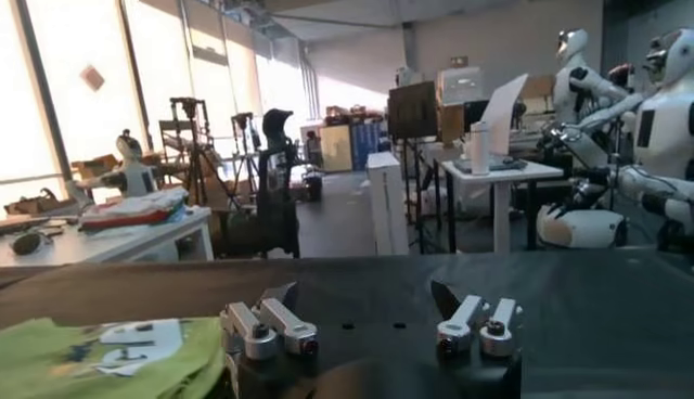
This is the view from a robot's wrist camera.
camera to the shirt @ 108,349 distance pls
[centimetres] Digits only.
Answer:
35.9
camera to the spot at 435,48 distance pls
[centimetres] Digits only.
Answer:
711.1
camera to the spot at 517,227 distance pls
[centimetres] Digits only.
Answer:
317.9
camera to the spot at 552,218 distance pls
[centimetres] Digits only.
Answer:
253.4
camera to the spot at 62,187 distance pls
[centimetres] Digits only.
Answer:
364.4
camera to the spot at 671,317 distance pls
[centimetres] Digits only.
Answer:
39.7
